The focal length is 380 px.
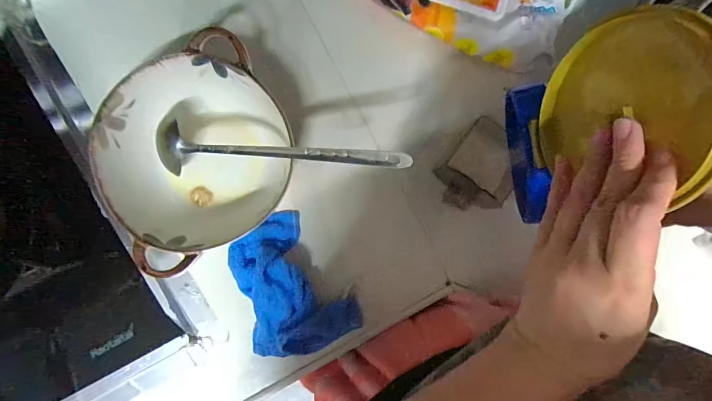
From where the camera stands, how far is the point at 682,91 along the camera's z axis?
21.0 centimetres

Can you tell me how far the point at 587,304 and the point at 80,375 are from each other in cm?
80.1

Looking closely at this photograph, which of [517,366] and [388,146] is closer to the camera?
[517,366]

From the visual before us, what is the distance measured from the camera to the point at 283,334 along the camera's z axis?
425 millimetres

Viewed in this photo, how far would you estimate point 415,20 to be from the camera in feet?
1.427

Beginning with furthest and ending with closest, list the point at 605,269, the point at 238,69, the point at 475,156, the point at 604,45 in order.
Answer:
the point at 475,156
the point at 238,69
the point at 604,45
the point at 605,269

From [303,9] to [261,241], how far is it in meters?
0.292

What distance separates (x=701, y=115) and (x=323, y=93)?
36.4 centimetres

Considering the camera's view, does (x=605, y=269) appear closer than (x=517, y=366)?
Yes

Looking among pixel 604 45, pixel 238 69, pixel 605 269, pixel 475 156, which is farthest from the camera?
pixel 475 156

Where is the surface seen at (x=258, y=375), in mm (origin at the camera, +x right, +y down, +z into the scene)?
(-123, 222, 478)

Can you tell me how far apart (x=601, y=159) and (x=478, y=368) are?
167 mm

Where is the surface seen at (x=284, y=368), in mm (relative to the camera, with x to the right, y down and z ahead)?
(-92, 216, 486)

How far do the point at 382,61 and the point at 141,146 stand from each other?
30.4 cm

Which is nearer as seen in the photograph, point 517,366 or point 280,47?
point 517,366

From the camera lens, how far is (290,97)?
1.525 feet

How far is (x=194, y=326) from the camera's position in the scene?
1.498 feet

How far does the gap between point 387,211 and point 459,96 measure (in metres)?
0.171

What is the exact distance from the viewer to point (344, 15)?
47.5 cm

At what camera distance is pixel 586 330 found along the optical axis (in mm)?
215

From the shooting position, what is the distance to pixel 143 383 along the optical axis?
0.468 m

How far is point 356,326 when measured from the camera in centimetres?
47.0

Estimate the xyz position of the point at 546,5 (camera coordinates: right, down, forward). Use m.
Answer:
(0.221, -0.227, 0.440)
